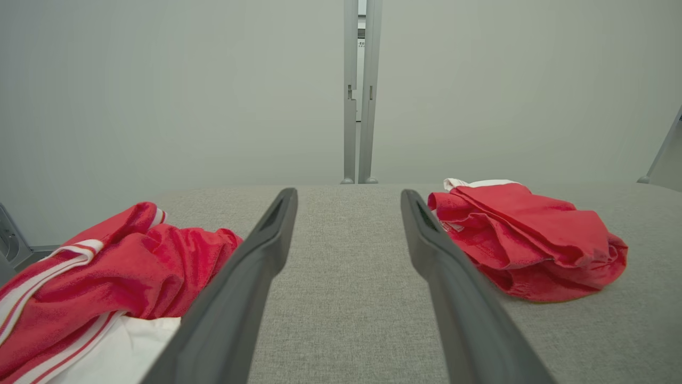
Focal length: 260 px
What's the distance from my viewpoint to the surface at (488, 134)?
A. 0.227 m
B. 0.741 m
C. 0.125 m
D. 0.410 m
B
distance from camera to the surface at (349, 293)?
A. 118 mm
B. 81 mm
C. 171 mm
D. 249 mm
D
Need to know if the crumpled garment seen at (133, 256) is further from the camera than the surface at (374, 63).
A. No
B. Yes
A
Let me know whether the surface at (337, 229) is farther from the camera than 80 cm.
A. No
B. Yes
A
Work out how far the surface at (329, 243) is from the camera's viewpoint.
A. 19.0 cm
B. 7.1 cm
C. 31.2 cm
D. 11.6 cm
C
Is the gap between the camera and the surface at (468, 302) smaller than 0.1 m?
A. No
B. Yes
B
